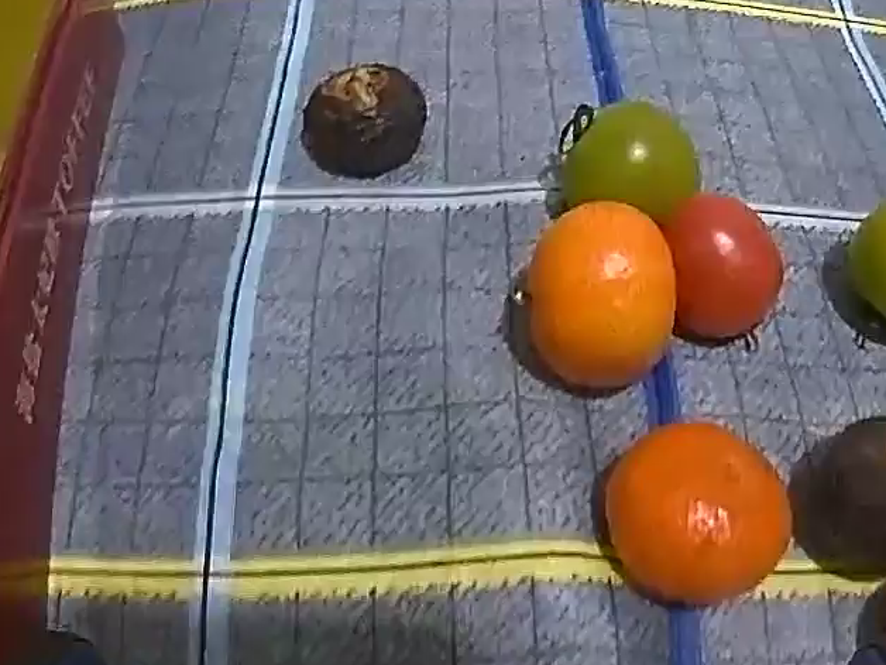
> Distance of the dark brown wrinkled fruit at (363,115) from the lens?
approx. 227 millimeters
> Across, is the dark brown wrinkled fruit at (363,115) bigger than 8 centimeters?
nope
